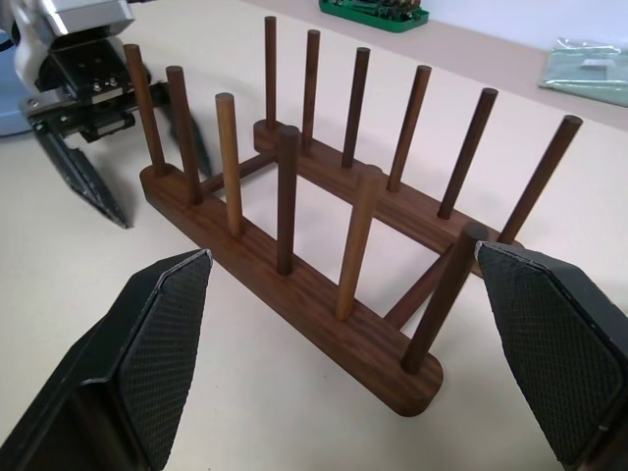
From this vantage point, how far off is the spot at pixel (114, 308)?
=> 0.071 metres
nearer the camera? the spot at pixel (391, 18) or the spot at pixel (119, 20)
=> The spot at pixel (119, 20)
Where along the depth axis is the spot at pixel (616, 329), counting from the camera?
=> 0.063 metres
How far do you reckon the spot at pixel (114, 308) is from the spot at pixel (378, 416)?
=> 0.132 metres
What is the distance between the camera and the spot at pixel (422, 235)?
=> 0.246 metres
Camera-to-spot at pixel (378, 416) range?
=> 0.165 metres
